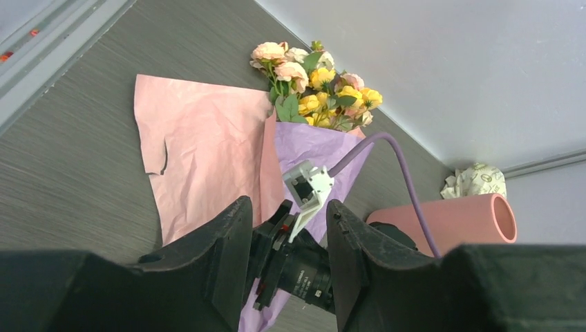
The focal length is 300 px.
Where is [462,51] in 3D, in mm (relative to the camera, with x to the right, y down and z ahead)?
(405, -277, 705)

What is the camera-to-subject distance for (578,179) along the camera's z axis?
84.0 cm

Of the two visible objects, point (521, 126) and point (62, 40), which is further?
point (521, 126)

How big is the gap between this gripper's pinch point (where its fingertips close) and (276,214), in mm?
199

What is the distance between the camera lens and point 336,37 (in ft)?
2.486

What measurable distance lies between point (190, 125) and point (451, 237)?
503 millimetres

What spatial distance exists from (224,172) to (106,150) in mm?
182

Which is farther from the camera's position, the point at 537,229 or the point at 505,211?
the point at 537,229

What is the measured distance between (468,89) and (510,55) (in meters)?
0.119

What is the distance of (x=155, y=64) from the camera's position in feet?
1.683

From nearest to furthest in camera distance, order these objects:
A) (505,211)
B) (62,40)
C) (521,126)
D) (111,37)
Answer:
(62,40) → (111,37) → (505,211) → (521,126)

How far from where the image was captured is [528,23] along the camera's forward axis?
0.625 m

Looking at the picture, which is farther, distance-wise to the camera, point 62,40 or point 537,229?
point 537,229

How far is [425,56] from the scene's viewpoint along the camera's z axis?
73.9cm

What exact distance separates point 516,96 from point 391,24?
1.262 ft

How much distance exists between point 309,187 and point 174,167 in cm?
28.3

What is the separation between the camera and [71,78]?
1.413ft

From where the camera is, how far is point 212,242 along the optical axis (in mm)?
87

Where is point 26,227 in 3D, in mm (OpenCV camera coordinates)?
(-320, 72, 355)

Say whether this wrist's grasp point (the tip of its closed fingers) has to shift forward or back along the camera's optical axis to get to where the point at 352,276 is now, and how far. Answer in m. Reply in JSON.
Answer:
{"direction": "back", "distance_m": 0.069}

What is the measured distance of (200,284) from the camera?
0.065 m

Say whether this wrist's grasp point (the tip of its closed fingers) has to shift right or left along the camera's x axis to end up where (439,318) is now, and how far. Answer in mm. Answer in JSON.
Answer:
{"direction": "right", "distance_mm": 23}

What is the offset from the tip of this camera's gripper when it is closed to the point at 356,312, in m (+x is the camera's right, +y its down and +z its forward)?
(0.019, 0.020, -0.072)

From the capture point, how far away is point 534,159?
91.8 cm

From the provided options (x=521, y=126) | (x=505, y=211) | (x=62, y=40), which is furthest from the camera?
(x=521, y=126)

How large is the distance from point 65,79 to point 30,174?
14.7cm

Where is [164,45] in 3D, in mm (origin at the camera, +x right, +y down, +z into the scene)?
(-230, -221, 534)
